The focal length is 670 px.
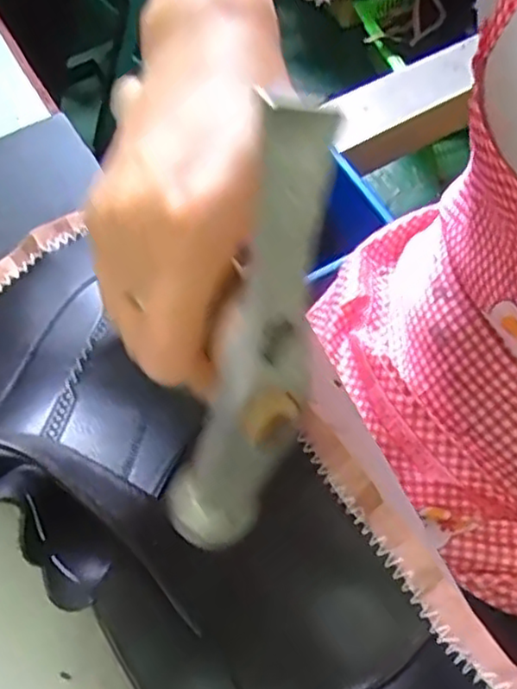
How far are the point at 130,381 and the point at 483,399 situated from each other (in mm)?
201

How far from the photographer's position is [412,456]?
404mm

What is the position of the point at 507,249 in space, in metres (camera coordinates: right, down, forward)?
(0.115, -0.044, 0.311)

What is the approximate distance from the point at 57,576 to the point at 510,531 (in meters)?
0.268

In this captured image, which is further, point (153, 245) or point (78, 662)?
point (78, 662)

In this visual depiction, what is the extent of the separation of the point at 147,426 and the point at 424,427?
175mm

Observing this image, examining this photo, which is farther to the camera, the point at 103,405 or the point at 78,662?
the point at 103,405

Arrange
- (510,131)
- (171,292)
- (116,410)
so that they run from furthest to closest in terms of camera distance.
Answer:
1. (116,410)
2. (510,131)
3. (171,292)

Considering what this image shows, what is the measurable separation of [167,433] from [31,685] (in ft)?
0.367

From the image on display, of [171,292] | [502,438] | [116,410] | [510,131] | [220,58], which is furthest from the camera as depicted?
[502,438]

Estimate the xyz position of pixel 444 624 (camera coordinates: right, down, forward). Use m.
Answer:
(0.072, 0.108, 0.260)

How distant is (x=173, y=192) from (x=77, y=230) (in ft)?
0.685

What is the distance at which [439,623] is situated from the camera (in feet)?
0.856

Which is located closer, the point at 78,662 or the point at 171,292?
the point at 171,292

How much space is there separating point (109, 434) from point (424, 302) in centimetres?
21.7

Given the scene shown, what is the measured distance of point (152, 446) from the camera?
0.303 meters

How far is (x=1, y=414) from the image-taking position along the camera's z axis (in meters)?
0.319

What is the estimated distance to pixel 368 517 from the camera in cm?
29.0

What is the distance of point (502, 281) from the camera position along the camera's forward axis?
1.051ft

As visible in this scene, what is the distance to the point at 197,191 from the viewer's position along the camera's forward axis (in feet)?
0.667

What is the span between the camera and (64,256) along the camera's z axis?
393 millimetres

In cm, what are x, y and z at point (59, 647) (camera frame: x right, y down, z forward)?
(-8.0, 12.1, 27.1)

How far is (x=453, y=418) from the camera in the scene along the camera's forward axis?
15.76 inches
